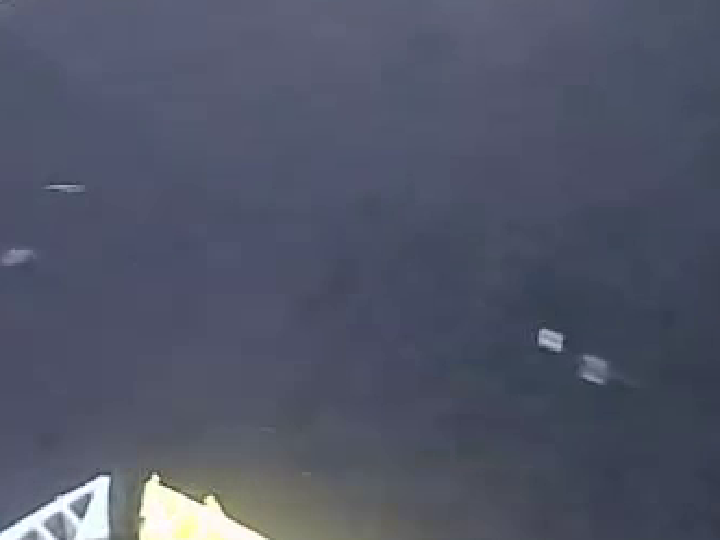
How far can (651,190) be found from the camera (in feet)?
1.298

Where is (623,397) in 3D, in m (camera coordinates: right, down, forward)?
(0.082, 0.041, 0.321)

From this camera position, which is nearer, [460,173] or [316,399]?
[316,399]

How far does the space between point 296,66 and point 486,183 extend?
0.366 feet

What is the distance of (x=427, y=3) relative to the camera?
0.486 metres

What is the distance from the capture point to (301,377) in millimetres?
328

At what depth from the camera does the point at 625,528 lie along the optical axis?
0.287 metres

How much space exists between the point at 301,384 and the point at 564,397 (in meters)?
0.084

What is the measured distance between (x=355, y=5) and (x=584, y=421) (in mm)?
254

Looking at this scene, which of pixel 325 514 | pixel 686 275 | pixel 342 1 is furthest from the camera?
pixel 342 1

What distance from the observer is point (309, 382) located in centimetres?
32.7

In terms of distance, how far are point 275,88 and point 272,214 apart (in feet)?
0.267

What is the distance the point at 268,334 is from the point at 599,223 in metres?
0.133

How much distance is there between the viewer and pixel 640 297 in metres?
0.356

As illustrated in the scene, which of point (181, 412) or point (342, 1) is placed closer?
point (181, 412)

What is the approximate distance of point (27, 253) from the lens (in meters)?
0.367

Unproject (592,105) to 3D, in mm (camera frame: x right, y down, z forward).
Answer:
(96, -68, 433)

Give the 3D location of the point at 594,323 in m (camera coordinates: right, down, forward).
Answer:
(0.079, 0.018, 0.345)

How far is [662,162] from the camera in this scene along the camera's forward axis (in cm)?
40.8

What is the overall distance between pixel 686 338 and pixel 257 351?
0.142m

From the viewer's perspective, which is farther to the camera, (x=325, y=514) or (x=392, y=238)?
(x=392, y=238)

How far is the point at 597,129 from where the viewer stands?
42.2 cm

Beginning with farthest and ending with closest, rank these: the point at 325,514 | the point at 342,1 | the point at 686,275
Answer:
1. the point at 342,1
2. the point at 686,275
3. the point at 325,514
